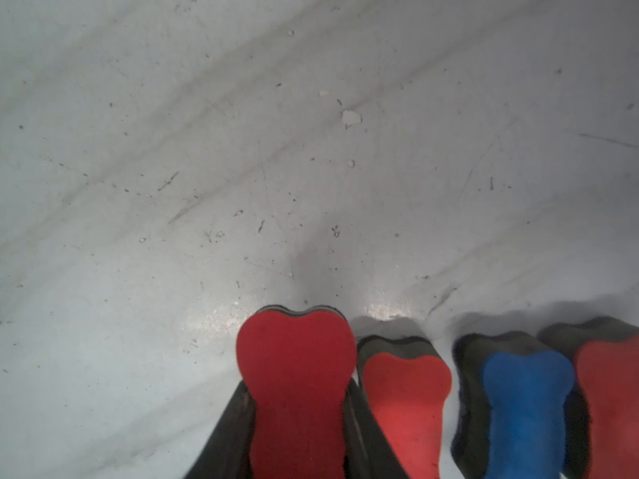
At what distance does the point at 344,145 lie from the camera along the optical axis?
12.3cm

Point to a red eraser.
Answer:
(625, 386)

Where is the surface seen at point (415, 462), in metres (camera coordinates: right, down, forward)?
(0.041, 0.090, 0.120)

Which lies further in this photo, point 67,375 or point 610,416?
point 67,375

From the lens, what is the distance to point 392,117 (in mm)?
122

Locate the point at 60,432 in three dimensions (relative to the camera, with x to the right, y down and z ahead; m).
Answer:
(-0.150, 0.104, 0.142)

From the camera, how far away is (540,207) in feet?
0.42

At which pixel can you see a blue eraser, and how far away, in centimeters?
(526, 389), 11.3 centimeters

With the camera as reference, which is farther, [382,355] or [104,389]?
[104,389]

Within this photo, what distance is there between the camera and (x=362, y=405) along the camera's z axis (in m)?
0.08

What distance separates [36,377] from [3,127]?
4.99 inches

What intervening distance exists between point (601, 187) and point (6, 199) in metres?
0.28

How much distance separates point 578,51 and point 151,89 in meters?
0.18

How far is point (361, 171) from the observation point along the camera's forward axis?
12.5cm

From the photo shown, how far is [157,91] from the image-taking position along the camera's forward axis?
119 millimetres

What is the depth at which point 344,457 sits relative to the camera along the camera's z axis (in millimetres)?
79

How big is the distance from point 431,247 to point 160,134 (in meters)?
0.14

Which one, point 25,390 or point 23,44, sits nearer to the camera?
point 23,44

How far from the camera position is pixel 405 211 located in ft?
0.42
